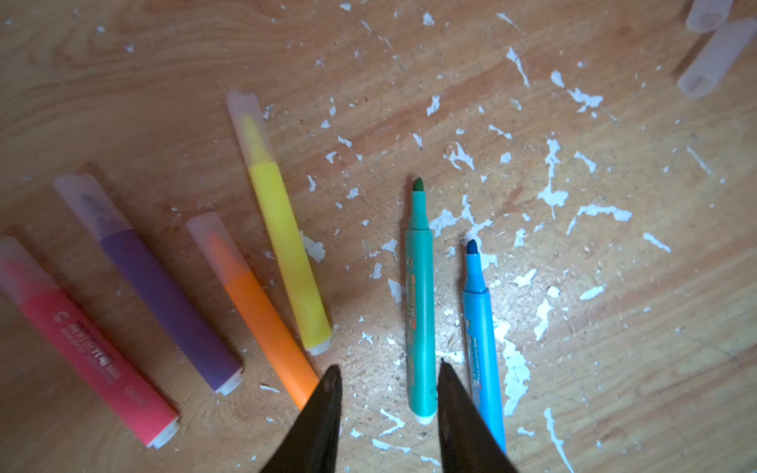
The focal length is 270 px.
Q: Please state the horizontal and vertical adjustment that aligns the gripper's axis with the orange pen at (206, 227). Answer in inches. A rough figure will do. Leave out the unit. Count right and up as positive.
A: [-4, 1]
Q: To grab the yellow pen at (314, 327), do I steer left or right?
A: left
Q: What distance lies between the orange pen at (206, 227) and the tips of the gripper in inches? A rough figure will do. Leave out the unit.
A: 4
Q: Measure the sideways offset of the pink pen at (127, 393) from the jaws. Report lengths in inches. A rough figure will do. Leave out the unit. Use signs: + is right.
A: -5
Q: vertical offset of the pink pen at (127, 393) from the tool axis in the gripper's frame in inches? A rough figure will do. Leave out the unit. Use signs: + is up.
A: -2
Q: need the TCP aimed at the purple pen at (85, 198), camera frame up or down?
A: up
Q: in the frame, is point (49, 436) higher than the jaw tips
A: no
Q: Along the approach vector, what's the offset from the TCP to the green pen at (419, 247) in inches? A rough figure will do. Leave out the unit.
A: 2
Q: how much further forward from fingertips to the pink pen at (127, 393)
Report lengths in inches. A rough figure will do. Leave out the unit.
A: 1
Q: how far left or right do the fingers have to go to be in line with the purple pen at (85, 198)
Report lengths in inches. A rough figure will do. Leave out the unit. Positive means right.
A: -6
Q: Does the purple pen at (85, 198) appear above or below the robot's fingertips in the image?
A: above
